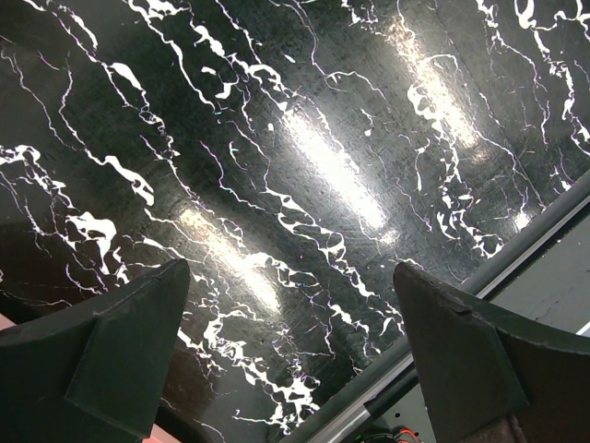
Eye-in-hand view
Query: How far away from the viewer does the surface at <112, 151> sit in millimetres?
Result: 295 millimeters
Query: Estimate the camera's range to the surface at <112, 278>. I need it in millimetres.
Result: 317 millimeters
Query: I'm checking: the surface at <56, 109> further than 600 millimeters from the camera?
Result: No
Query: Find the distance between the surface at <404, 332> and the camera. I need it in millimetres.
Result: 390 millimeters
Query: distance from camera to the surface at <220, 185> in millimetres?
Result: 317 millimeters
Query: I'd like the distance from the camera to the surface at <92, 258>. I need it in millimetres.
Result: 310 millimeters
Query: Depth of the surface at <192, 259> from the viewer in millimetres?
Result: 327 millimeters
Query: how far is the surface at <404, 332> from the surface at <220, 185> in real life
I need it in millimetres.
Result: 249 millimeters
